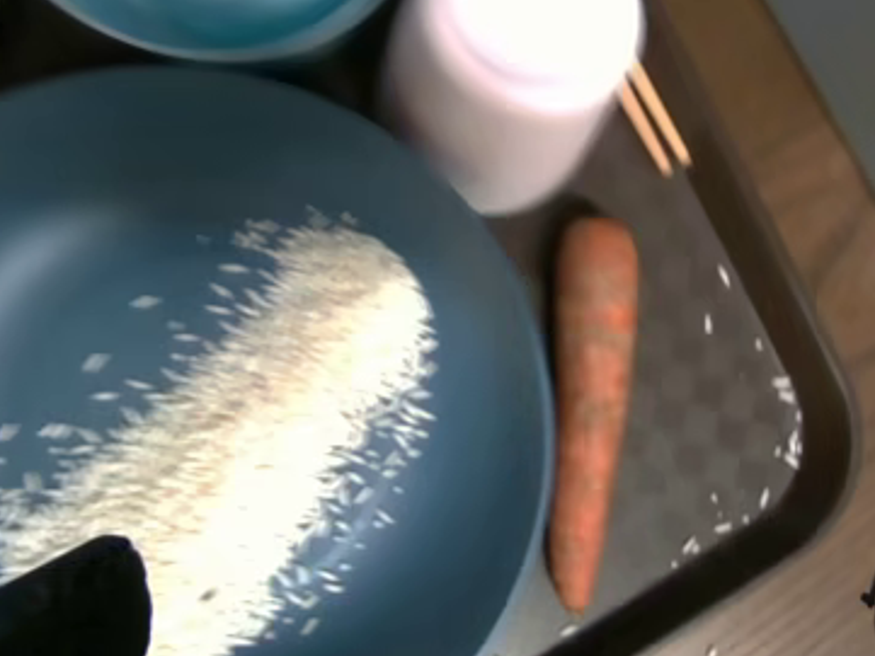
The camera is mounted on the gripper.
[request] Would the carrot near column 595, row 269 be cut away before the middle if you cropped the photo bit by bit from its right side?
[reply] Yes
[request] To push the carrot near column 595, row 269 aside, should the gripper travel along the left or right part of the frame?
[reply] Right
